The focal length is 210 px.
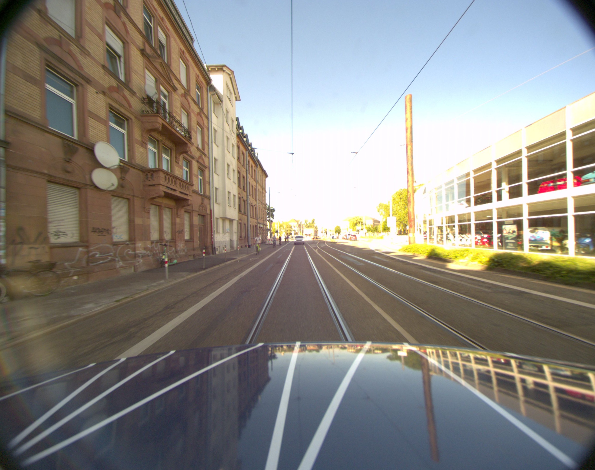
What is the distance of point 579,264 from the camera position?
5.97 metres

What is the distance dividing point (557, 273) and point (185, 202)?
1623 centimetres

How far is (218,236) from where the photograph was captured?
1924 cm

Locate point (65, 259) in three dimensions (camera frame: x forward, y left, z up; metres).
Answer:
(6.76, 7.55, -0.71)

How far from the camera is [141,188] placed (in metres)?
10.0

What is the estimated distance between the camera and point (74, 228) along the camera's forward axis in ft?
23.7

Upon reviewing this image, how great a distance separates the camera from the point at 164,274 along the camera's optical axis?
31.7ft

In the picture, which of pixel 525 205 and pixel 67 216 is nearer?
pixel 67 216

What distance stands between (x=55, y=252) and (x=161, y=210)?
540cm

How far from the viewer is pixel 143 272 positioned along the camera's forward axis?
9834 millimetres

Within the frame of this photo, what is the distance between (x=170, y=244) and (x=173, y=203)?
97.8 inches

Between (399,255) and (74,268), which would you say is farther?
(399,255)

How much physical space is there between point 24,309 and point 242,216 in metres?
22.6

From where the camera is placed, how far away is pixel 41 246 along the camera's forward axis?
240 inches

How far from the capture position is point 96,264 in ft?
25.3

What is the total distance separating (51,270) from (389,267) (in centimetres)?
1163

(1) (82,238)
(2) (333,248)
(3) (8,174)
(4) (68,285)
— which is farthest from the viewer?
(2) (333,248)

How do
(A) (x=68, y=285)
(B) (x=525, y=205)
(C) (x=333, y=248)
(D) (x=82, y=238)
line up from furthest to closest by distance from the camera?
(C) (x=333, y=248)
(B) (x=525, y=205)
(D) (x=82, y=238)
(A) (x=68, y=285)

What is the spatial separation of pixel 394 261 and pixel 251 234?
80.9ft

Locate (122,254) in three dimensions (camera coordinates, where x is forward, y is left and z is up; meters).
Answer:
(8.96, 7.54, -0.72)

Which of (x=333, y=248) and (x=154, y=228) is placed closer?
(x=154, y=228)

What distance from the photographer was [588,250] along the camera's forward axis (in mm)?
10247

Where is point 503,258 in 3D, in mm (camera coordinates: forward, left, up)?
(7949, -7806, -820)
